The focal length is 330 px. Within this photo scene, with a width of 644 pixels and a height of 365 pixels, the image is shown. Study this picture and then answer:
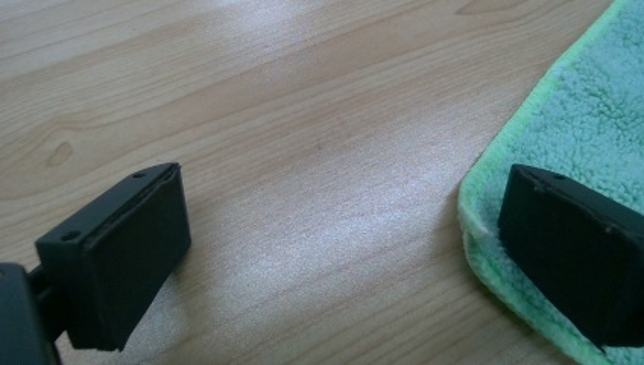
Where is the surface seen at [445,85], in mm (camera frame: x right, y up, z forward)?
(45, 35, 120)

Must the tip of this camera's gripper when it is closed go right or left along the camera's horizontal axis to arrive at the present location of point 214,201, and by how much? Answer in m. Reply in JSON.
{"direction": "left", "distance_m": 0.043}

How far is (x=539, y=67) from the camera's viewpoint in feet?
0.408

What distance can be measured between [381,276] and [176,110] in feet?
0.285

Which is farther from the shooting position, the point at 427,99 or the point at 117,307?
the point at 427,99

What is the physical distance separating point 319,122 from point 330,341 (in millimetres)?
68

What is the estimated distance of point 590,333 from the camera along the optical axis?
0.064m

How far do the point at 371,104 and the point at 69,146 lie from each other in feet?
0.334

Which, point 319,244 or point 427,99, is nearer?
point 319,244

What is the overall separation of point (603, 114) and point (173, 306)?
0.140 meters

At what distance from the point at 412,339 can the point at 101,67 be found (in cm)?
13.9

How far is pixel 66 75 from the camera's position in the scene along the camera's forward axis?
0.119 metres

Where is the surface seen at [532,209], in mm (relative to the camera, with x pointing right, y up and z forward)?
(49, -6, 76)

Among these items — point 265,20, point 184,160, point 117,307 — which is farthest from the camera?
point 265,20

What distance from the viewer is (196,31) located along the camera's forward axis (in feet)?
0.421

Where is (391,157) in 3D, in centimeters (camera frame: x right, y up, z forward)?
(2.2, 0.8, 10.8)

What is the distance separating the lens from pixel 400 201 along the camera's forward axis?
10.2 centimetres

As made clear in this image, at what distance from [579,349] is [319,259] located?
0.215 feet

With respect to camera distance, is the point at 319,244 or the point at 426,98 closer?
the point at 319,244

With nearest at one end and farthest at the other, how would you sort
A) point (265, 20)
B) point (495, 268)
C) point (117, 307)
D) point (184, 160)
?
point (117, 307) < point (495, 268) < point (184, 160) < point (265, 20)

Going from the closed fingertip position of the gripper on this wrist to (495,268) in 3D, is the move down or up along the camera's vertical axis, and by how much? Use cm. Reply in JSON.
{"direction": "down", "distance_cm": 2.0}

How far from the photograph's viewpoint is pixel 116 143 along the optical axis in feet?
0.354

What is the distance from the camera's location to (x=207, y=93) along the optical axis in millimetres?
117

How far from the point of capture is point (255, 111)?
11.4cm

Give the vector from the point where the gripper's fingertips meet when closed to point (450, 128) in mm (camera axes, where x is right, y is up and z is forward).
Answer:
(34, 21, 1)

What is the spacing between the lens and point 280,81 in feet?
0.391

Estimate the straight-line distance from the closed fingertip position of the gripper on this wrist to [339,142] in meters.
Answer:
0.016
